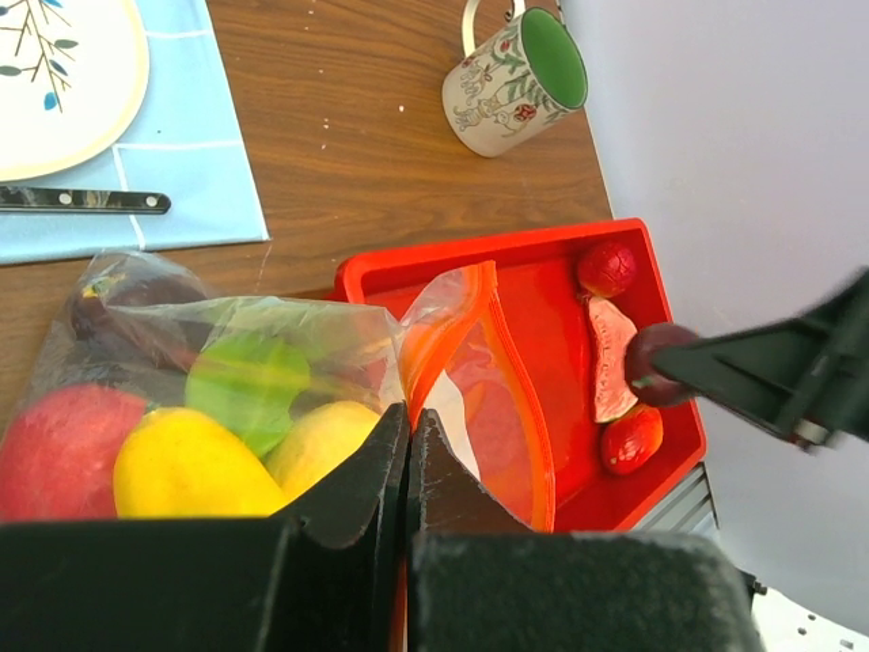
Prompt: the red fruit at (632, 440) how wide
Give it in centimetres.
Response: 5.3 cm

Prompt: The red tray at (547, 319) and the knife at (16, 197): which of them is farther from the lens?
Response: The red tray

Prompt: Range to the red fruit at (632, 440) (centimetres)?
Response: 58.1 cm

